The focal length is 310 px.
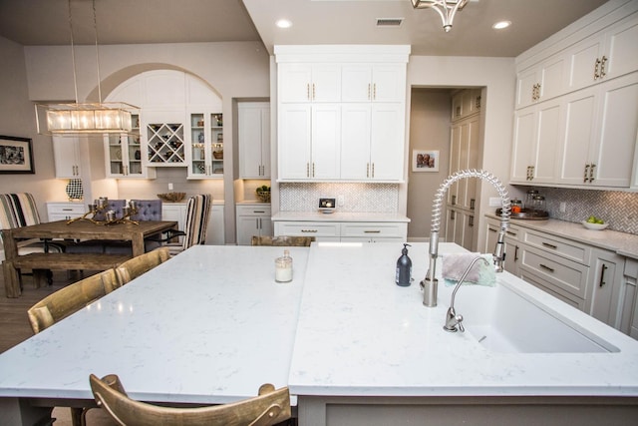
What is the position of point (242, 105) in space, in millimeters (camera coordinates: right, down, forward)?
(-1205, -1700, 4941)

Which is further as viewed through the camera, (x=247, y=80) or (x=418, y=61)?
(x=247, y=80)

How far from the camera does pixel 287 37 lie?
11.3ft

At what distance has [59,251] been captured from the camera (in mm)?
3836

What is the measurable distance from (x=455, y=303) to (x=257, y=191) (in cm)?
410

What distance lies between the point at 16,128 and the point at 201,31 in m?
3.36

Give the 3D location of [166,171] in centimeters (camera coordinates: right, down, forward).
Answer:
(-272, -75, 561)

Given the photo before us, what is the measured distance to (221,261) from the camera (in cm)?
196

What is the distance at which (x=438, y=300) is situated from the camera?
127 cm

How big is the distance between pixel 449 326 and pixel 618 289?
6.82 ft

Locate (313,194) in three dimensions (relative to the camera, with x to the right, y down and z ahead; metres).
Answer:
(-0.07, -0.25, 4.21)

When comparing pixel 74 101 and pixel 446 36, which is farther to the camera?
pixel 74 101

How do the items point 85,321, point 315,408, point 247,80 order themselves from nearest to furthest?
point 315,408 → point 85,321 → point 247,80

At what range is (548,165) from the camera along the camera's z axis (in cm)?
325

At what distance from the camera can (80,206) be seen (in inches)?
208

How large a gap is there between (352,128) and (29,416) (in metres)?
3.57

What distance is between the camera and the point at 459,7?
6.49ft

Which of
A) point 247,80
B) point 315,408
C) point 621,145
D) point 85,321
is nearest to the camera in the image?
point 315,408

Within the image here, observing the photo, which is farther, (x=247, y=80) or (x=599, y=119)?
(x=247, y=80)

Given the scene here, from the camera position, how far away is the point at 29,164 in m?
5.05

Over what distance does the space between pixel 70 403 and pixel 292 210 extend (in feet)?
11.2

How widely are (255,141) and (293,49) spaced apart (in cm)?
171

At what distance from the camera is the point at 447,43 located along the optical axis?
11.4 feet
